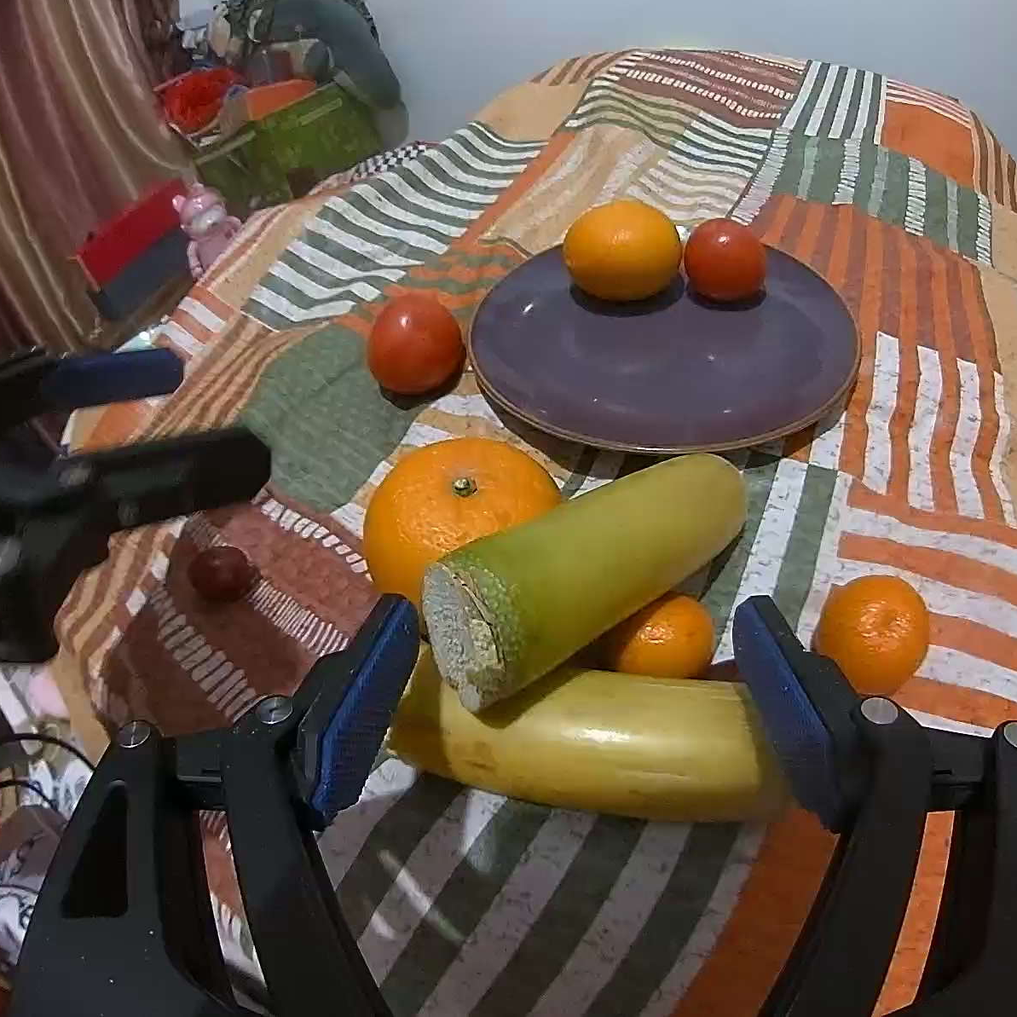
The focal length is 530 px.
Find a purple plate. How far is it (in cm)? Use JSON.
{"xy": [666, 370], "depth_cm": 24.1}
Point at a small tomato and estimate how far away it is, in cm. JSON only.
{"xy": [725, 261], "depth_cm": 25.0}
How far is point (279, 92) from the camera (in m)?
1.003
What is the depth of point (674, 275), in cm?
26.5
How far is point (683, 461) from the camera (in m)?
0.165
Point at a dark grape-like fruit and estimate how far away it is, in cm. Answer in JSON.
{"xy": [220, 574], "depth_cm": 17.1}
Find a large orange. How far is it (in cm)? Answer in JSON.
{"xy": [453, 506], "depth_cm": 14.7}
